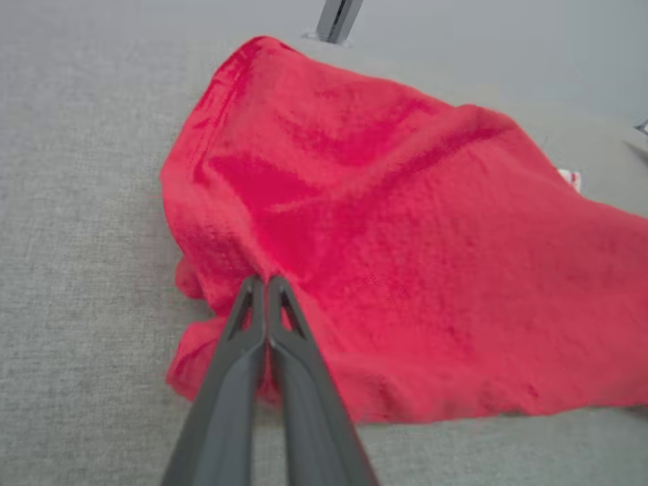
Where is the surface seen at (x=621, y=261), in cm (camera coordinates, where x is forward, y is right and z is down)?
(21.4, 17.2, 1.1)

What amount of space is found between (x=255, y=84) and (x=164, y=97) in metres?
0.064

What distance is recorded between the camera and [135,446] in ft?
0.361

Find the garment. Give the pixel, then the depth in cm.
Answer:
(400, 225), 18.3 cm

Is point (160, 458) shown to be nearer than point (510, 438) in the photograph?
Yes

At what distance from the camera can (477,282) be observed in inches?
7.39

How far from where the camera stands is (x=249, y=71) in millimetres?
219

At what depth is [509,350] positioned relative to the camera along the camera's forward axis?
7.29 inches

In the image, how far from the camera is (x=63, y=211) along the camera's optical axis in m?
0.146

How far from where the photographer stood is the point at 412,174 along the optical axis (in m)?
0.192

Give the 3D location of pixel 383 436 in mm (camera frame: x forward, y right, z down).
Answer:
(149, 26, 85)

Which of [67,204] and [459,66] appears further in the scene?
[459,66]

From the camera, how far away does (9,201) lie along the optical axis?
0.139m

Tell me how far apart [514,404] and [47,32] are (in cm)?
38.1

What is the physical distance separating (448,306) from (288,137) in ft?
0.405

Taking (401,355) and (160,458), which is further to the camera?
(401,355)

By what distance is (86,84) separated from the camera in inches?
7.92

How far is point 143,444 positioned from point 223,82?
20.5 cm
